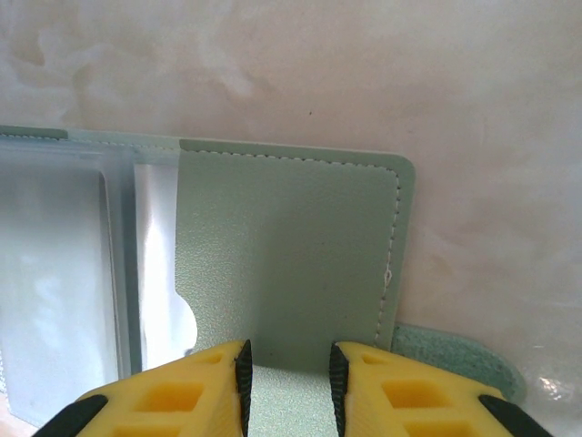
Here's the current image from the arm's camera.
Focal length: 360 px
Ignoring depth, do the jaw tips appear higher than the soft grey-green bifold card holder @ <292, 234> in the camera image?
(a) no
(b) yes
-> (a) no
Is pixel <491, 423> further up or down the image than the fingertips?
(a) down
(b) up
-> (a) down
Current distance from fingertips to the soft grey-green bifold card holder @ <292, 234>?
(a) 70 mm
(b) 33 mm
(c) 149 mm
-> (b) 33 mm
